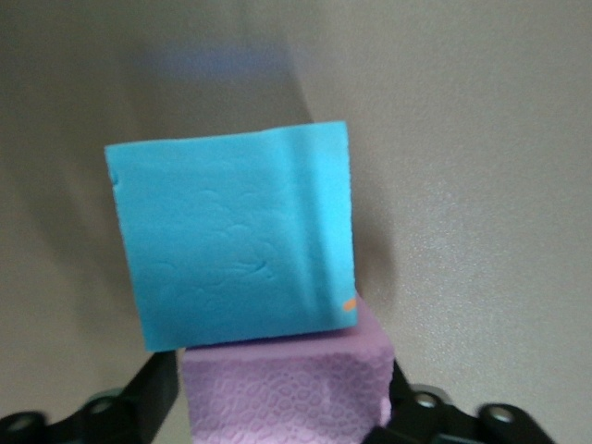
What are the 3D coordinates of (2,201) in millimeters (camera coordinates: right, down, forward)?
(-139, -10, 166)

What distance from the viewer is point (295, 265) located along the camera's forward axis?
98mm

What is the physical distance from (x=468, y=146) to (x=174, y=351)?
14.9 cm

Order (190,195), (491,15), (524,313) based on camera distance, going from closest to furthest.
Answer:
(190,195)
(491,15)
(524,313)

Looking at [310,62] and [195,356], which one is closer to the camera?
[195,356]

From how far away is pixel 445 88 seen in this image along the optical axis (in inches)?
5.59

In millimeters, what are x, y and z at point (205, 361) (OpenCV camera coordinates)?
(-26, 38, 99)

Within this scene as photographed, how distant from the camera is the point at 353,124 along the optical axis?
148 millimetres

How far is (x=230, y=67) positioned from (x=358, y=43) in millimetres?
52

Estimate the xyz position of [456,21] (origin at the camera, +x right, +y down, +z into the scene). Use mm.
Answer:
(61, -78, 137)

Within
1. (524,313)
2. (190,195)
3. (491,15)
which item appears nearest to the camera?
(190,195)

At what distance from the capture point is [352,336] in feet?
0.349

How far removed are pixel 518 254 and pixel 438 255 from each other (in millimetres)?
34

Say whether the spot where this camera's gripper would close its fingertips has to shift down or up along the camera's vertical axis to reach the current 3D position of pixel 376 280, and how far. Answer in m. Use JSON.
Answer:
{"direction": "up", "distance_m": 0.034}

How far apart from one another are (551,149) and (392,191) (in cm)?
6.6

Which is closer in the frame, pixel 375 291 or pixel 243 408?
pixel 243 408

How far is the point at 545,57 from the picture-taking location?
5.36 inches

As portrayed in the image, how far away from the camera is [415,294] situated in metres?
0.163

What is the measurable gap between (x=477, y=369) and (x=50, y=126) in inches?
8.90

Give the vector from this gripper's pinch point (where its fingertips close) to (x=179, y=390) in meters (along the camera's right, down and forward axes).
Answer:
(-0.045, 0.019, 0.004)

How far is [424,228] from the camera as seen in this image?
0.156 meters

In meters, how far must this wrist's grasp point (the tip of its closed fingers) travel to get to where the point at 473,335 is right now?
0.092

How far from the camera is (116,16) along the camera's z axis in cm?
14.6

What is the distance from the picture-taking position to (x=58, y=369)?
0.602 ft

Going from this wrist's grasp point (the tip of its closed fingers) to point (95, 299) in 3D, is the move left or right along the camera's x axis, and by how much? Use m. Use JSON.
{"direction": "left", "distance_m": 0.088}

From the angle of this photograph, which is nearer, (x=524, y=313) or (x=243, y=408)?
(x=243, y=408)

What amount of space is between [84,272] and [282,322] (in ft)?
0.397
